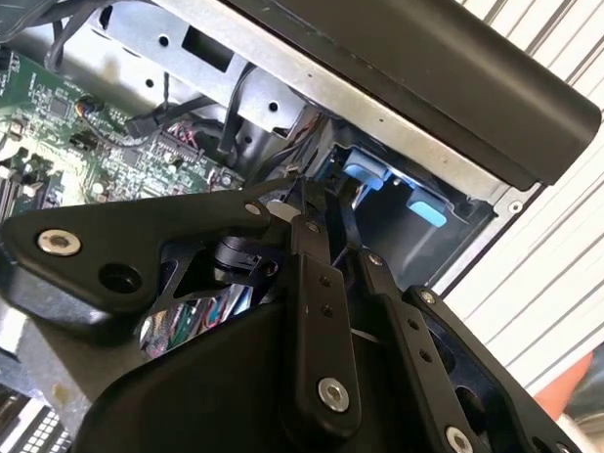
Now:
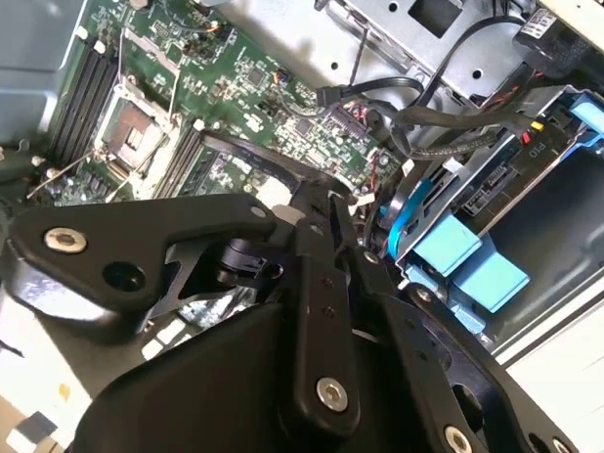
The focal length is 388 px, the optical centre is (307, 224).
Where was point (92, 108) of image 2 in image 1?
out of view
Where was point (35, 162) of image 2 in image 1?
out of view
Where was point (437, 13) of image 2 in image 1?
[214, 45]
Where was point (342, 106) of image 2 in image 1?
[166, 130]
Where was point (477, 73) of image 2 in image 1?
[273, 105]
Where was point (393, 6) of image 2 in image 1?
[164, 40]
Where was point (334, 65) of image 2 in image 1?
[149, 82]
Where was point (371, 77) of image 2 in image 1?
[189, 97]
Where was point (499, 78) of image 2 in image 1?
[297, 109]
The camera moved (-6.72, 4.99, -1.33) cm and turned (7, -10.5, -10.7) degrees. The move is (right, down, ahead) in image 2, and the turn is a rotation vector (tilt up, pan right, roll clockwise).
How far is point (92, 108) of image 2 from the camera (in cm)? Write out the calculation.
Match in image 1: out of view, so can't triangulate
Estimated depth: about 38.2 cm
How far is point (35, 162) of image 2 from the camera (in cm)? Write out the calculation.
Match in image 1: out of view, so can't triangulate
Estimated depth: about 40.3 cm
